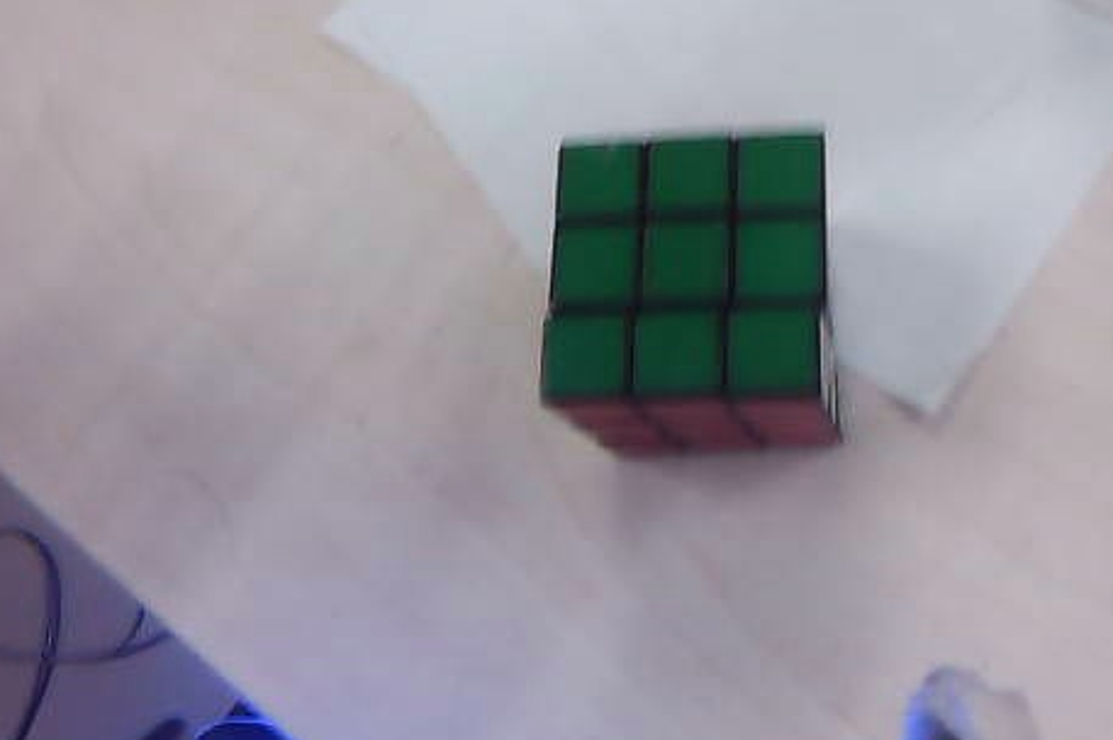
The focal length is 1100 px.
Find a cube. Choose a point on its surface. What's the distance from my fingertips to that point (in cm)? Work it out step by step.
Where the fingertips would meet: pixel (553, 733), depth ~ 9.6 cm
Cube: pixel (688, 332), depth ~ 22.1 cm
Ahead = object depth - fingertip depth = 22.1 - 9.6 = 12.5 cm
Right of the fingertips ~ 1.5 cm
Down from the fingertips ~ -3.1 cm
Distance = sqrt(ahead**2 + right**2 + down**2) = sqrt(12.5**2 + 1.5**2 + (-3.1)**2) = 13.0 cm
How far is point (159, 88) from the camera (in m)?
0.34
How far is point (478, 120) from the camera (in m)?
0.31
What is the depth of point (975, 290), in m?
0.27
